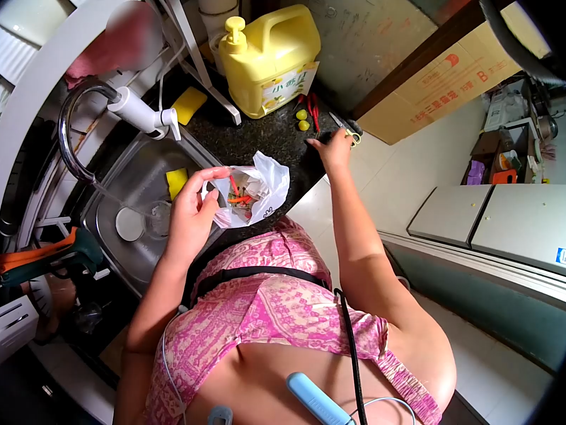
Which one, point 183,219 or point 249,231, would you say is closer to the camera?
point 183,219

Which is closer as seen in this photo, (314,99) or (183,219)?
(183,219)

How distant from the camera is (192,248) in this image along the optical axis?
0.267 metres

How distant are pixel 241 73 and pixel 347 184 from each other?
295mm

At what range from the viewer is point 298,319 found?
0.206m

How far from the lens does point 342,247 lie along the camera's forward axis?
400 mm

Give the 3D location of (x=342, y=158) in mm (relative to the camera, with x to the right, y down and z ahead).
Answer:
(133, -118, 460)

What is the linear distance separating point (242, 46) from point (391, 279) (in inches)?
16.57

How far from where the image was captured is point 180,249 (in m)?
0.259

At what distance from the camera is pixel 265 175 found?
0.405 metres

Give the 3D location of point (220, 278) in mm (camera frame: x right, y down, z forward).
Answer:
(-103, 110, 345)

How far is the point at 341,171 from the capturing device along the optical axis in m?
0.442

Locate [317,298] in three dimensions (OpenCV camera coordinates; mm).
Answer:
(41, 99, 236)

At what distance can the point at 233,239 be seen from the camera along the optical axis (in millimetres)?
541

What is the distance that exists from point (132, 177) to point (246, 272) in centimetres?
52.5

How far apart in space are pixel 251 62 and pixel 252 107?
0.166 meters

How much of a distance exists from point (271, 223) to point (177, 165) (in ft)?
1.337

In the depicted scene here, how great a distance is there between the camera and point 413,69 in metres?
0.267

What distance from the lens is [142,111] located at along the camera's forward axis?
14.40 inches

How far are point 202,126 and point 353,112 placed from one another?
0.409m
